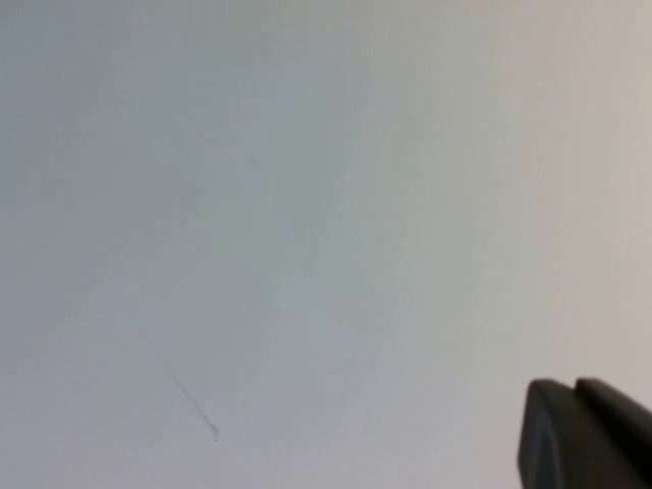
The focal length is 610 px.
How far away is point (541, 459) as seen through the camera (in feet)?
0.337

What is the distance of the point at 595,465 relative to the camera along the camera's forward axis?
83mm

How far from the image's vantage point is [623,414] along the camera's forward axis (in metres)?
0.098

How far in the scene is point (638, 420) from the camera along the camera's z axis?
0.095 metres

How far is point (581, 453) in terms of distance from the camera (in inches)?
3.36

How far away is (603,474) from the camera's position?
0.264 ft
